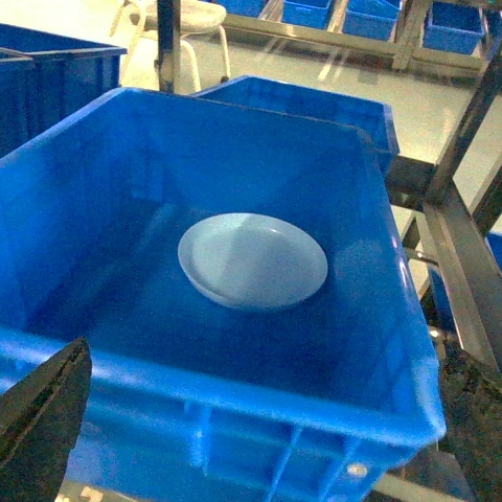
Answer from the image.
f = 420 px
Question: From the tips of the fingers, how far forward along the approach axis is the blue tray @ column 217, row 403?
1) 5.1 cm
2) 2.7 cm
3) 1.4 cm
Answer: 1)

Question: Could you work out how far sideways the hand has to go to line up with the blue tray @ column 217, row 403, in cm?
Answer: Left by 1.4 cm

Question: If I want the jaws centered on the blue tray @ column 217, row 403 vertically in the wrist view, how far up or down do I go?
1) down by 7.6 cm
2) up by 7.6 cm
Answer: 1)

